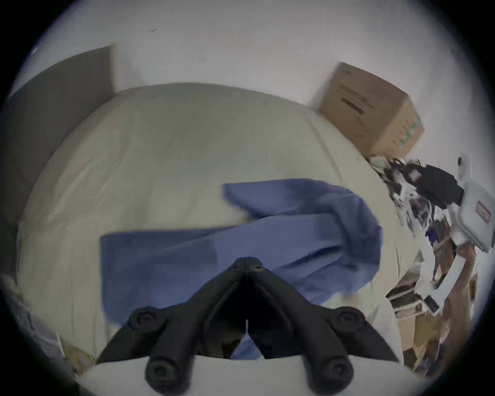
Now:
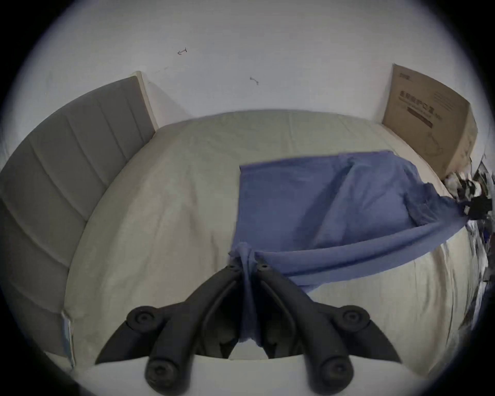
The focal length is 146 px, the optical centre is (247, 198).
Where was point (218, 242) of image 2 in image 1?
[135, 142]
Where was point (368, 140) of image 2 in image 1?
[283, 111]
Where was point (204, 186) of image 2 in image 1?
[138, 121]
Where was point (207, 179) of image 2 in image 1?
[142, 118]
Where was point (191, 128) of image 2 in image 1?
[143, 92]
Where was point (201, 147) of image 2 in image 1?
[145, 102]
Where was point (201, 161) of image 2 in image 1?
[142, 110]
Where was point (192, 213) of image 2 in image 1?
[127, 132]
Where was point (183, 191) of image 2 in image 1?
[125, 124]
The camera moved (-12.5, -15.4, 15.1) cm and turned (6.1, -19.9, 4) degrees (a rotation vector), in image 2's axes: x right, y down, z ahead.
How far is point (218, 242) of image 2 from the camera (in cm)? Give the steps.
In image 1: (135, 142)
Lens distortion: too large to triangulate
Depth by eye ≈ 21.2 cm
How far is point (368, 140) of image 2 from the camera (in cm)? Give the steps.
In image 1: (283, 111)
Lens distortion: too large to triangulate
Depth by eye ≈ 42.9 cm
